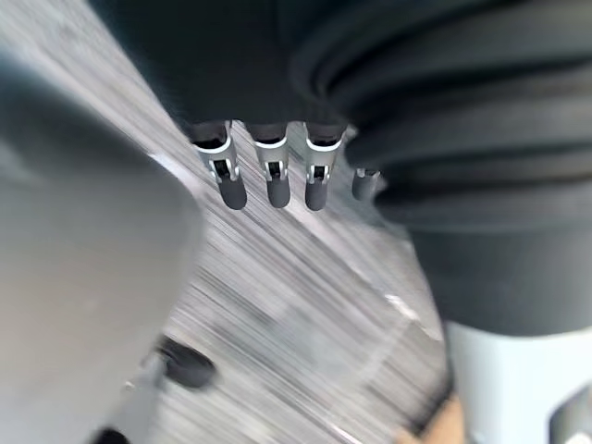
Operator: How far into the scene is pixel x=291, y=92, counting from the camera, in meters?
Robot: Its depth is about 0.072 meters.
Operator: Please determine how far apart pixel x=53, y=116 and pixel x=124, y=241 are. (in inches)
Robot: Just about 2.2 inches.
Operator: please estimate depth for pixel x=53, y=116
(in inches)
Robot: Maybe 4.3 inches.
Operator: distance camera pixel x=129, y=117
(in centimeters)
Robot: 53.6 centimeters, roughly.
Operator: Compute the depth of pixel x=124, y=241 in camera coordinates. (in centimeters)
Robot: 12.3 centimeters.
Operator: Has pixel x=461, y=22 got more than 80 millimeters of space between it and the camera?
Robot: No
